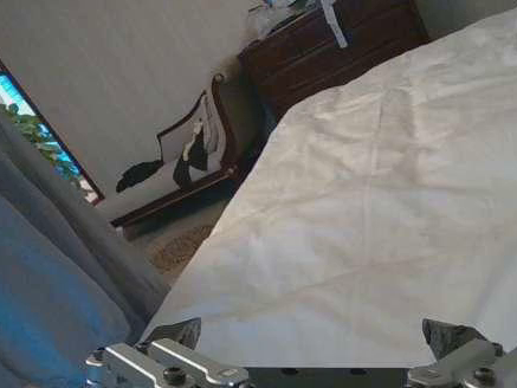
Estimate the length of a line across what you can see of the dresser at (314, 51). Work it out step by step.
Real size ≈ 114.3 cm
Edges: (255, 82), (412, 1)
Apparent size = √((412 − 255)² + (82 − 1)²) = 177 px
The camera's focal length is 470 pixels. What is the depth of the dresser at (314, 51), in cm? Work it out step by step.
Distance = focal length × real size ÷ apparent size = 470 × 114.3 ÷ 177 = 303.5 cm
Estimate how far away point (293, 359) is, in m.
0.523
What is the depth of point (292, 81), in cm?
318.5
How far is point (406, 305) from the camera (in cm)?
50.3
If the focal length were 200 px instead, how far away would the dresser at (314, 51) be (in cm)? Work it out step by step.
Distance = focal length × real size ÷ apparent size = 200 × 114.3 ÷ 177 = 129.2 cm
